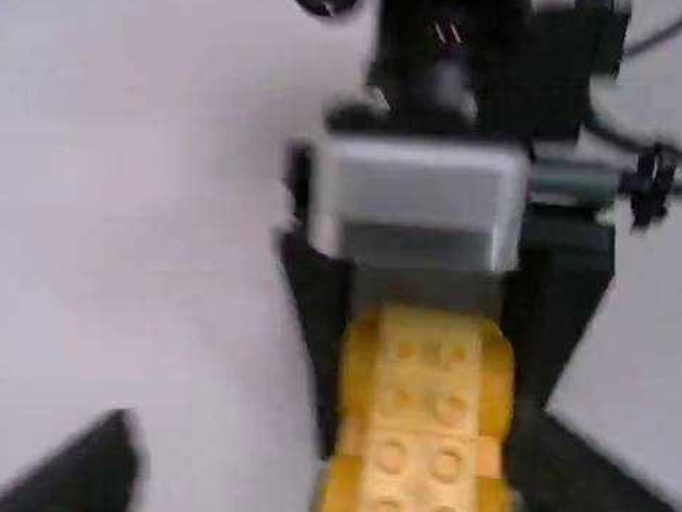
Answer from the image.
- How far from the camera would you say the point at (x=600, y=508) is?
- 0.066 metres
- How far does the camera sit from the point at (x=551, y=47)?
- 0.179 metres
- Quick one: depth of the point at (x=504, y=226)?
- 0.121 metres
